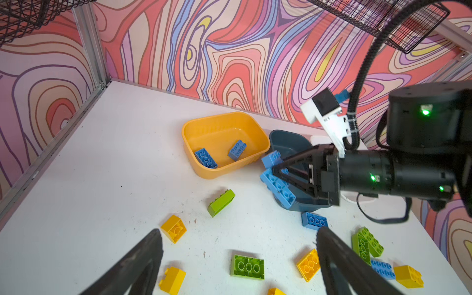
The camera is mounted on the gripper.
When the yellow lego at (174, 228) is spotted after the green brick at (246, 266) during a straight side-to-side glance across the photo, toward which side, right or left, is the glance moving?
left

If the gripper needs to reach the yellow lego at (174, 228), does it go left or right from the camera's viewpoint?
left

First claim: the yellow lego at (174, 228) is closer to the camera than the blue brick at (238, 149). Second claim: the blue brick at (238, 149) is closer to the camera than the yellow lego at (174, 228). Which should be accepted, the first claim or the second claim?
the first claim

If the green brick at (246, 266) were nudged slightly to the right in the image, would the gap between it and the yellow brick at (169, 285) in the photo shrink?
no

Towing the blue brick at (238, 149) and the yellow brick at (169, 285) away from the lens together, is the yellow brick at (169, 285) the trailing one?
yes

